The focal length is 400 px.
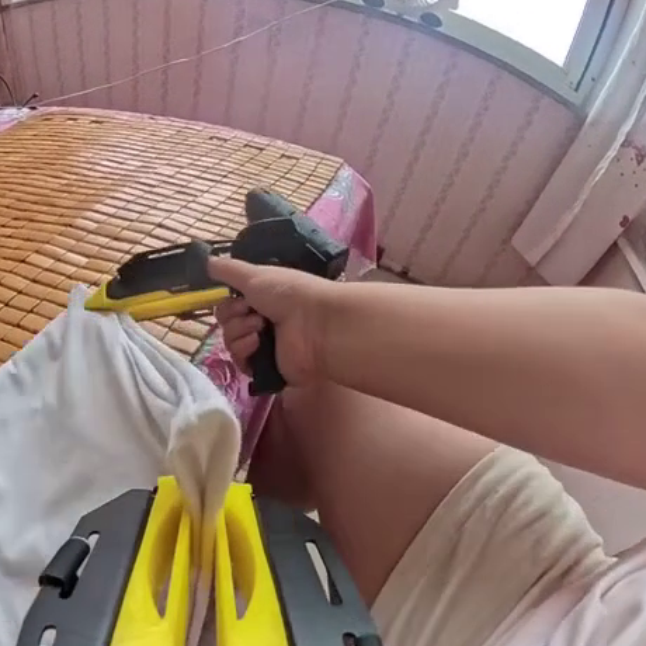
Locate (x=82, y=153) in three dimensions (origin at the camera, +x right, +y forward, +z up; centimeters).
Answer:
(-46.7, 74.6, 40.6)

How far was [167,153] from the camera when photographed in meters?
0.789

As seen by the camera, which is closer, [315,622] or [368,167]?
[315,622]

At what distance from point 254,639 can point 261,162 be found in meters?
0.881

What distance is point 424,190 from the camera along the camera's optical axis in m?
1.524

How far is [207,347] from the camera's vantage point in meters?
0.429

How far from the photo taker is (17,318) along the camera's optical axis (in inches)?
15.29

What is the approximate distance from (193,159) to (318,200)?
0.266 meters

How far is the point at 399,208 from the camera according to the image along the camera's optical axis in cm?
160.2

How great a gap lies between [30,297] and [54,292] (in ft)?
0.107

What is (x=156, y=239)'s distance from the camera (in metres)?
0.551

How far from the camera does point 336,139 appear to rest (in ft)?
4.866

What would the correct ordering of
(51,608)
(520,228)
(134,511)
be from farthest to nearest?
(520,228)
(134,511)
(51,608)

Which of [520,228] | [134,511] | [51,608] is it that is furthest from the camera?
[520,228]

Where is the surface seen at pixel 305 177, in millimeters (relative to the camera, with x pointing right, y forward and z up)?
(-22, 820, 296)

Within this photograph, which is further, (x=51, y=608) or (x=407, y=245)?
(x=407, y=245)

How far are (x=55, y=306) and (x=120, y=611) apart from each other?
1.519ft

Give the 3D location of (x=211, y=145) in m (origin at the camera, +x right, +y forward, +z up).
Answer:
(-0.216, 0.858, 0.409)

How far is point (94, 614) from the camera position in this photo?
5.0cm

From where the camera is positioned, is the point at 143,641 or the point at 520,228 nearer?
the point at 143,641

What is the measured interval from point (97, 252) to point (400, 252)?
1370 mm

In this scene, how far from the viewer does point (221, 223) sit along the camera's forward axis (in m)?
0.614
